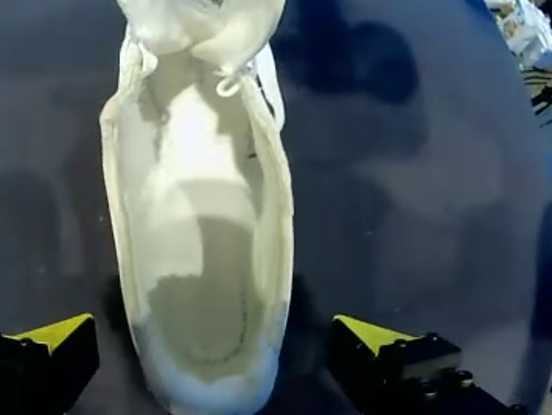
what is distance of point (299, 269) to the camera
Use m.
Around 0.224 m.

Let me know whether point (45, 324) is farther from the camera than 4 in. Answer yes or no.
Yes.

